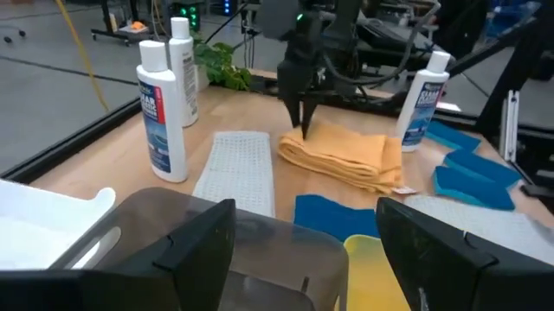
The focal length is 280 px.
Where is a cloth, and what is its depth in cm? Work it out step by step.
Pixel: (358, 158)
Edges: (280, 142), (401, 168)
Apparent size = √((401 − 280)² + (168 − 142)²) = 124 px
Physical size ≈ 19.1 cm
Depth = focal length × physical size ÷ apparent size = 280 × 19.1 ÷ 124 = 43.1 cm
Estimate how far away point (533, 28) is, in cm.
52.0
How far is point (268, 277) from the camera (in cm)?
27.9
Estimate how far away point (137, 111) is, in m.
0.546
